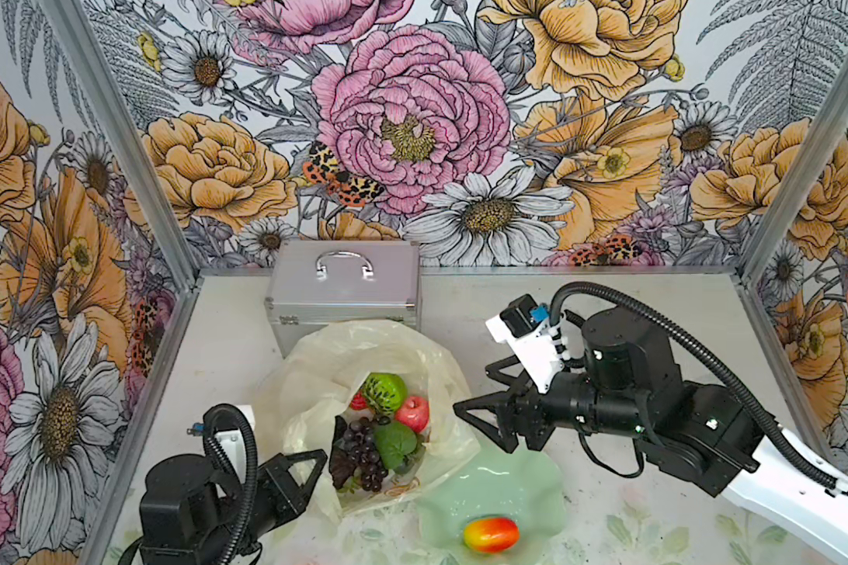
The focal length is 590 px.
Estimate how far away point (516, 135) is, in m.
1.051
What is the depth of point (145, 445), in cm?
98.6
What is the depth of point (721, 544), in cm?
87.7
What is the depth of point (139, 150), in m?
1.047
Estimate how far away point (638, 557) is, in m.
0.868
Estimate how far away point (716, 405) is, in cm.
50.0
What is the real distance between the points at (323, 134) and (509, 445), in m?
0.706
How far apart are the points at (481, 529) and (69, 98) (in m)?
0.896
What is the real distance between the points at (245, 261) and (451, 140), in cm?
53.5
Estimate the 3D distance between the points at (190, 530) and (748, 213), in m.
1.149
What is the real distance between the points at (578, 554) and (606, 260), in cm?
65.6
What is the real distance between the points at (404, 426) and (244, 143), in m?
0.585
